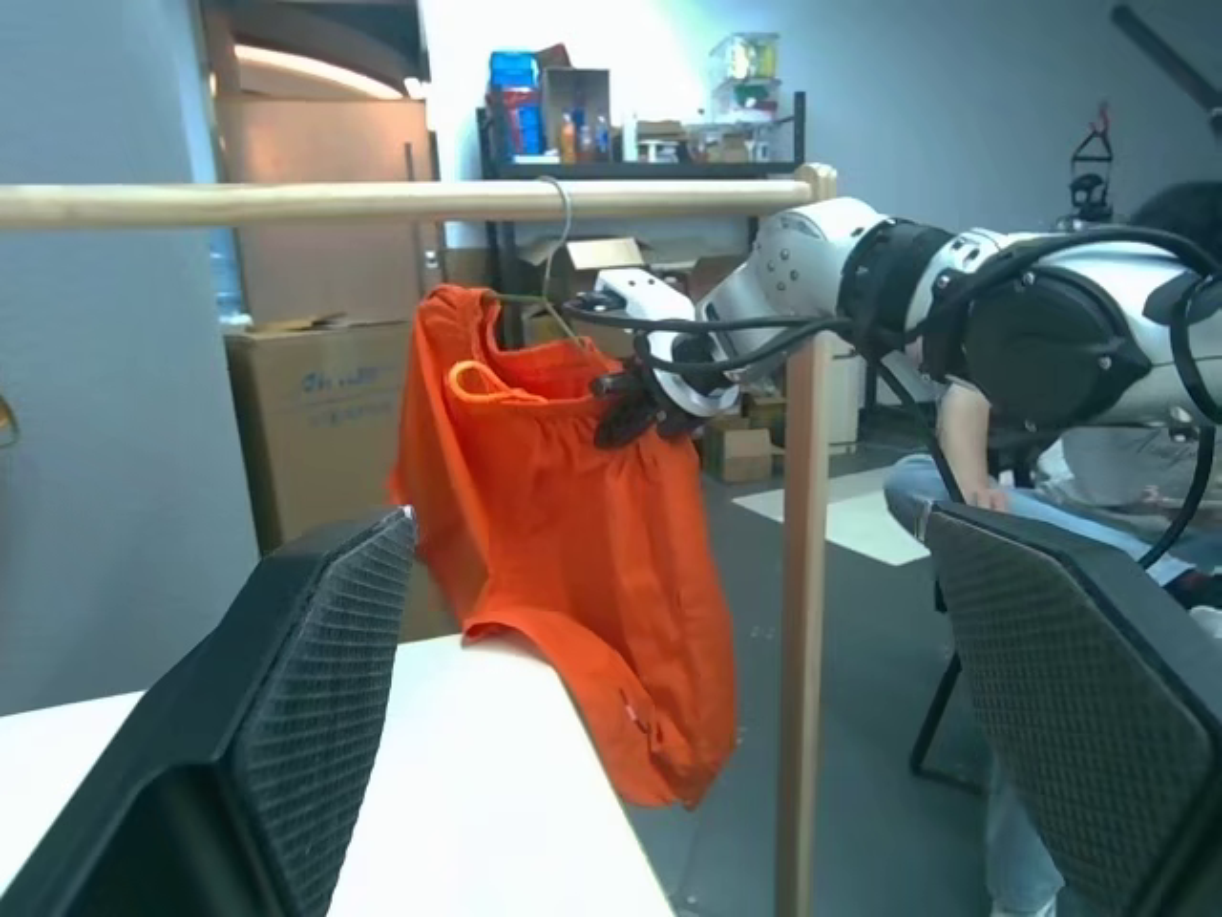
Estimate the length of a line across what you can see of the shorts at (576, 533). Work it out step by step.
Physical span ≈ 20.5 cm
Endpoints: (469, 642), (671, 439)
Span in pixels = √((671 - 469)² + (642 - 439)²) = 286 px
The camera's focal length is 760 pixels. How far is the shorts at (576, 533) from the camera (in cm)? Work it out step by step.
Distance = focal length × physical span / span in pixels = 760 × 20.5 / 286 = 54.5 cm
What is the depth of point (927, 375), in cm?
34.8
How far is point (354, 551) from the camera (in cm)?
8.2
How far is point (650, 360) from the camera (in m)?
0.454
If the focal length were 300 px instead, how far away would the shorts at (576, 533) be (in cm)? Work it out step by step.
Distance = focal length × physical span / span in pixels = 300 × 20.5 / 286 = 21.5 cm
